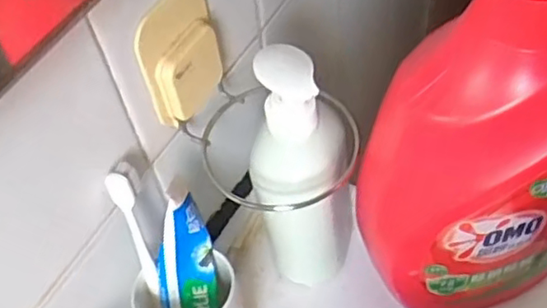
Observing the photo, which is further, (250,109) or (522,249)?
(250,109)

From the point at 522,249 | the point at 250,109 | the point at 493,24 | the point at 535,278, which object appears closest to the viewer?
the point at 493,24

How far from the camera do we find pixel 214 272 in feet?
1.504

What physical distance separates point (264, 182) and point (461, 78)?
0.167m

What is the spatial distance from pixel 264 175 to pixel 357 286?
15.6 centimetres

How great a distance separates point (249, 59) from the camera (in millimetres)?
523

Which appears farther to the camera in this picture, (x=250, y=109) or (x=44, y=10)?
(x=250, y=109)

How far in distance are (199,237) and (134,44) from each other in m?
0.141

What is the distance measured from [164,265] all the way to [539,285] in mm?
302

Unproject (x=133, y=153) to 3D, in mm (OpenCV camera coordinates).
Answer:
(-93, 0, 427)

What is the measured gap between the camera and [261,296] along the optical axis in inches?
21.14

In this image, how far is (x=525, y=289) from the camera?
0.505m

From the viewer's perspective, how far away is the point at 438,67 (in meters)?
0.348

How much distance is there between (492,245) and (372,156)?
0.098 metres

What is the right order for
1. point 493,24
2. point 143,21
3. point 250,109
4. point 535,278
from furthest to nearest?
point 250,109 → point 535,278 → point 143,21 → point 493,24

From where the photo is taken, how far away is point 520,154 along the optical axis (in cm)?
34.3

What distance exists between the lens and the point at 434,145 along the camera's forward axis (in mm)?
355

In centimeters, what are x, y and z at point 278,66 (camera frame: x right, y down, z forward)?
(0.4, -5.5, 40.1)

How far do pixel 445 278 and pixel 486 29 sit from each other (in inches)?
7.71

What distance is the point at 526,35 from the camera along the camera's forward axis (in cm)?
30.8

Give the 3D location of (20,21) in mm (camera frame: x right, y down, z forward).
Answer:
(-184, -97, 472)

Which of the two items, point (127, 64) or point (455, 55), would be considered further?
point (127, 64)

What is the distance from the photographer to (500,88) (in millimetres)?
319
